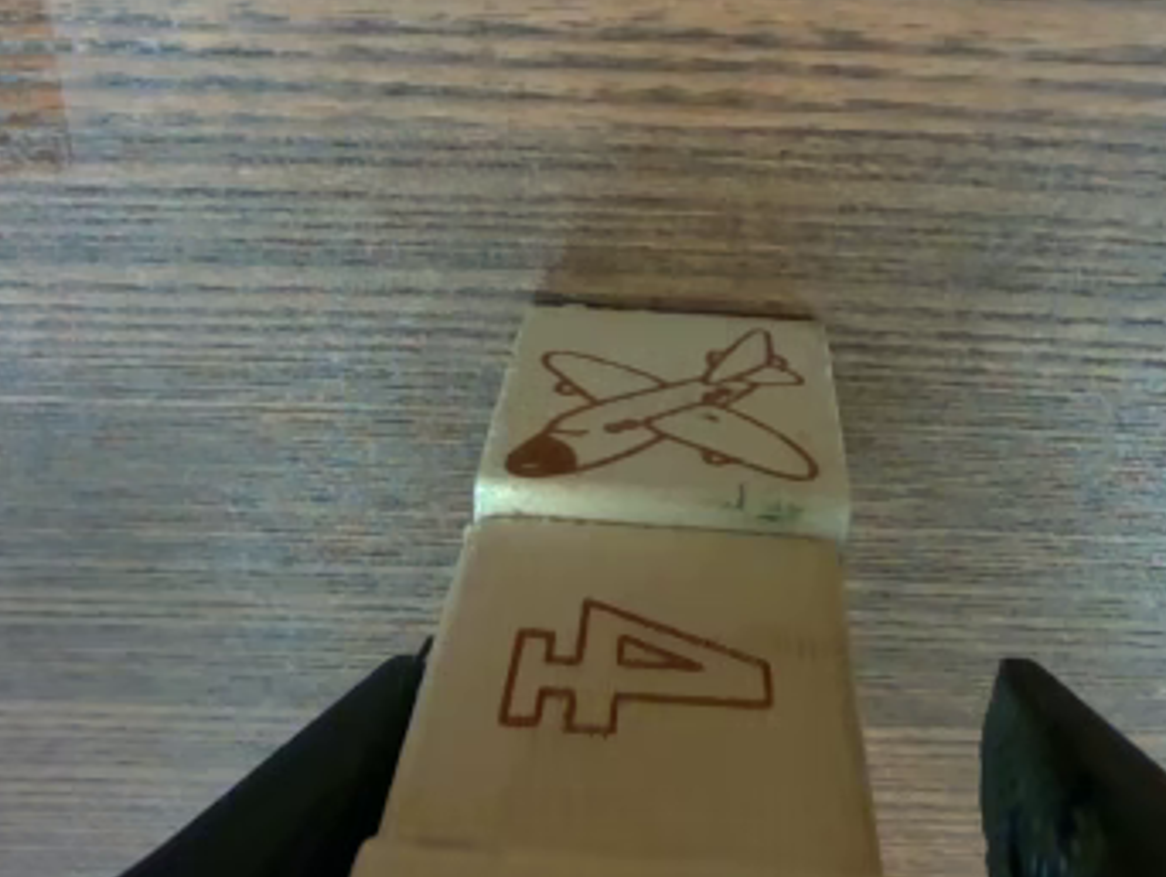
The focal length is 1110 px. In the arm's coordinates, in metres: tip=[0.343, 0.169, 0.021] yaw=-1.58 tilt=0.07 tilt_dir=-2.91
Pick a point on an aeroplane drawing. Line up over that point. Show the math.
Aeroplane drawing: at (639, 411)
Where the gripper would land: (711, 478)
Error right in the image ≈ -0.006 m
Error up in the image ≈ 0.021 m
Image right, in the arm's axes = (cos(yaw), sin(yaw)) = (cos(-1.58), sin(-1.58)) = (-0.009, -1.000)
Image up, in the arm's axes = (-sin(yaw), cos(yaw)) = (1.000, -0.009)
Move = error right × image right + error up × image up = -0.006 × (-0.009, -1.000) + 0.021 × (1.000, -0.009) = (0.021, 0.006) m
Target = tip + move = (0.343, 0.169) + (0.021, 0.006) = (0.364, 0.175) m
Length of the move = √(0.021² + 0.006²) = 0.022 m
Lined up before the move (within 0.02 m)? 0.022 ≥ 0.02, so no
